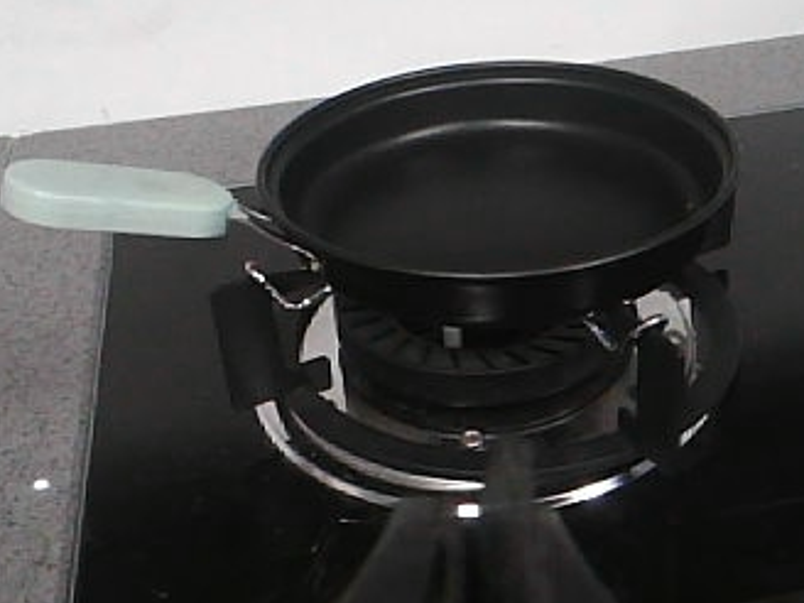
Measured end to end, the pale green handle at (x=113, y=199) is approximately 6.5 centimeters.
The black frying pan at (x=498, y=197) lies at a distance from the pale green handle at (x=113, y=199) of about 15.5 centimeters.
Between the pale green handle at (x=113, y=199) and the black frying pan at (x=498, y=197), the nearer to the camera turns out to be the pale green handle.
